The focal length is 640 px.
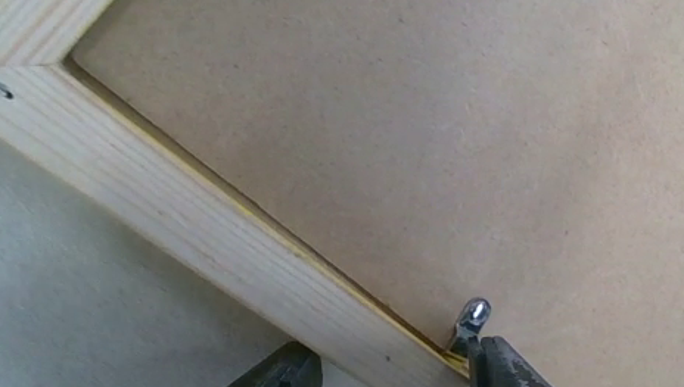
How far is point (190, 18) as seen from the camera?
0.131m

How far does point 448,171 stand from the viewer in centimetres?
15.5

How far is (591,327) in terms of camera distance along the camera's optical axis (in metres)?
0.179

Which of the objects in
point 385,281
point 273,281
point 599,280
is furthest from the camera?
point 599,280

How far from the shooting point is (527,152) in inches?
6.32

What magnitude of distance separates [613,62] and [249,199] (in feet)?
0.333

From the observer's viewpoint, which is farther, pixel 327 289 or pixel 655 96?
pixel 655 96

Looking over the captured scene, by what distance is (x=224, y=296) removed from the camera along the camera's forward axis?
14.3cm

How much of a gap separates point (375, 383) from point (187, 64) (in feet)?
0.264

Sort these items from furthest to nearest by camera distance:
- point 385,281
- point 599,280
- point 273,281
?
point 599,280 > point 385,281 > point 273,281

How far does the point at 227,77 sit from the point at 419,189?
5.1cm

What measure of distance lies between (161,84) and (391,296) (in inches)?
2.79

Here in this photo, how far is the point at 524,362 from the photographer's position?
11.9cm

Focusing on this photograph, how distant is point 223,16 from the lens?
0.133 m

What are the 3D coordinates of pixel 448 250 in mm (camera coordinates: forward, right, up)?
(159, 27, -15)

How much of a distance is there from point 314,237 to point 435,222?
31mm

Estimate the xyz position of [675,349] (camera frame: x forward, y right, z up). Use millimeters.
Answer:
(193, 110, -51)

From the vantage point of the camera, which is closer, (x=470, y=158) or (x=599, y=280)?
(x=470, y=158)

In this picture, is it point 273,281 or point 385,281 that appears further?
point 385,281

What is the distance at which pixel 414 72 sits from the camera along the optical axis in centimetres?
14.7

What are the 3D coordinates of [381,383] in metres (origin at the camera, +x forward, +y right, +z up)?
(0.146, 0.009, -0.045)

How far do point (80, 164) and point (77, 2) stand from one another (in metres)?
0.028

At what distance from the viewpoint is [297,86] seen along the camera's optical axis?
14.0 centimetres
